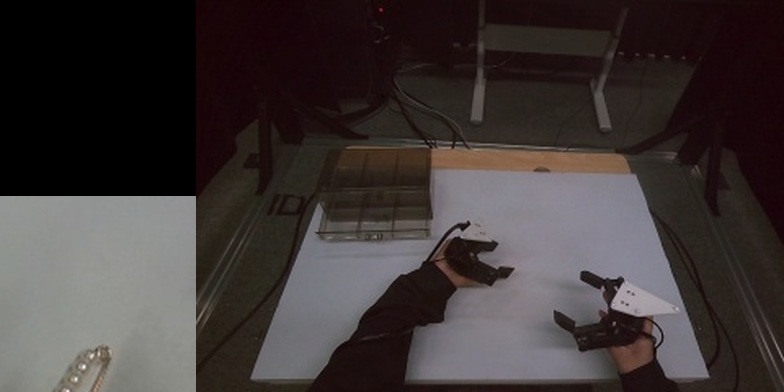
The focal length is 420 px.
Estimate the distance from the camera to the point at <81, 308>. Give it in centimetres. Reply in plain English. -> 15.8 cm or so.
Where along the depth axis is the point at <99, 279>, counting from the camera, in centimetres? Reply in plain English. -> Estimated at 16.9 cm.
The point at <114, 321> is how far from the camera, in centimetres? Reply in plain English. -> Close to 15.7 cm.
